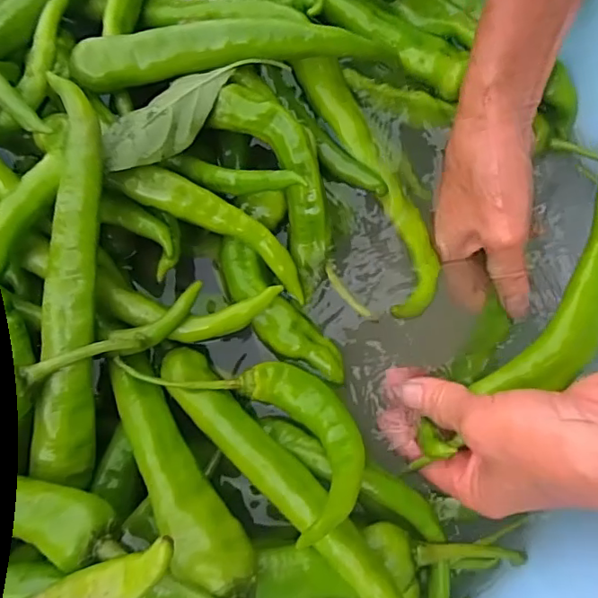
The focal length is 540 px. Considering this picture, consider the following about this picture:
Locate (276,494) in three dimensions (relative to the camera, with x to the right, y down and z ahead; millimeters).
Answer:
(-11, 90, 246)

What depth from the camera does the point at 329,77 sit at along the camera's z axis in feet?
1.068

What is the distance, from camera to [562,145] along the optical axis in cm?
32.6

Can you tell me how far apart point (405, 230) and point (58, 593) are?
242 millimetres

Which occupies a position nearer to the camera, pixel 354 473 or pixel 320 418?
pixel 354 473

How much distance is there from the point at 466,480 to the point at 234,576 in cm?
11.6

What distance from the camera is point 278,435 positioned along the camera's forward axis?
27.4 centimetres

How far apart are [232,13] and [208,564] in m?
0.291

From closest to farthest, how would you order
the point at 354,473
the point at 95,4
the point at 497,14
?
1. the point at 354,473
2. the point at 497,14
3. the point at 95,4

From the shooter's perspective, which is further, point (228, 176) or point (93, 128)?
point (228, 176)

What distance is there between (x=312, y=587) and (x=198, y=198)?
0.195 m

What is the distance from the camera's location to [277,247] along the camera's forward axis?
292 mm

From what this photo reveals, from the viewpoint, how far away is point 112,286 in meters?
0.279

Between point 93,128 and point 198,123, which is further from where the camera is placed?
point 198,123

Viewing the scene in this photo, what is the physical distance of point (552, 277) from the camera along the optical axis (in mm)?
322

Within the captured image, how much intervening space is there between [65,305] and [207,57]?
0.153 metres

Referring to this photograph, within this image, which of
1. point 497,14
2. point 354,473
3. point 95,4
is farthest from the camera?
point 95,4

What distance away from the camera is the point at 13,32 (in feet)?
0.993

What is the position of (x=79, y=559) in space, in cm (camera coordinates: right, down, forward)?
(-8.8, 10.4, 21.4)

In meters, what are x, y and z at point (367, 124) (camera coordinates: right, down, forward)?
(0.042, -0.107, 0.327)

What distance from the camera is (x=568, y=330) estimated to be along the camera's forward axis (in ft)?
0.904

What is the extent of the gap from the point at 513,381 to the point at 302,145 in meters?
0.164

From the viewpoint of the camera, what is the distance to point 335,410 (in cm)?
26.9
